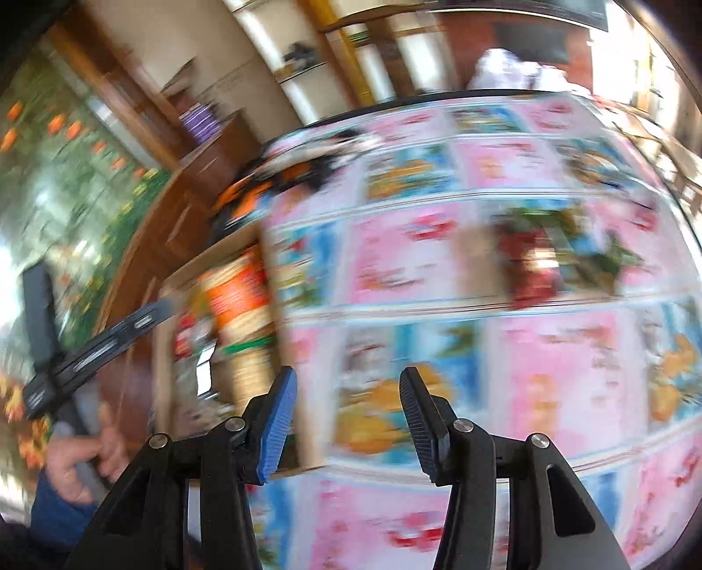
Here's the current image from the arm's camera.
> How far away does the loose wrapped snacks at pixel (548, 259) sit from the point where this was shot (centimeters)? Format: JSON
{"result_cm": 18}
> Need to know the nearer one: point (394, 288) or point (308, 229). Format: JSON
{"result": "point (394, 288)"}
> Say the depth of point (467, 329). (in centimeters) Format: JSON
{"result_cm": 21}
